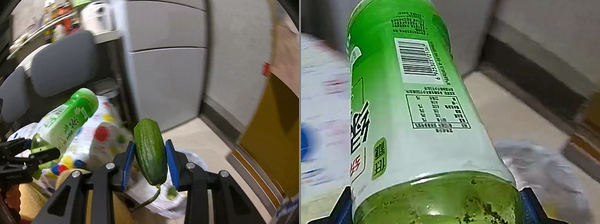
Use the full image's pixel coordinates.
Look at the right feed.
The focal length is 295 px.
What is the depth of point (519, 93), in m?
1.063
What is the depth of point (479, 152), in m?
0.102
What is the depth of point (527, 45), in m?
0.981
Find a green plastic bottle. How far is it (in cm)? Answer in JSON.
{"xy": [420, 138], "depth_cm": 10.1}
